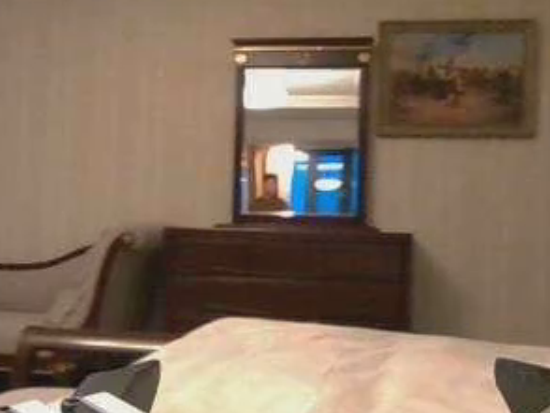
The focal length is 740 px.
Q1. Pixel (15, 86): how much farther than pixel (272, 346) in feet?
A1. about 7.9 ft

Q2. How far is pixel (401, 32) from where the picture was taken in feet?
A2. about 11.9 ft

Q3. Report the depth value at pixel (118, 199). Answer in feet.
A3. about 12.4 ft

Q4. Find the distance between pixel (14, 28) and the camera. Answer in feet.
A4. about 12.8 ft

Q5. How much is the distance from pixel (15, 86) to pixel (14, 28) in feet?
A5. about 1.0 ft

Q6. whether pixel (332, 268) is farther from the viewer than pixel (124, 58)
Yes or no?
A6. no

Q7. how far between pixel (401, 32) and pixel (332, 268)
Answer in feet.
A7. about 4.1 ft

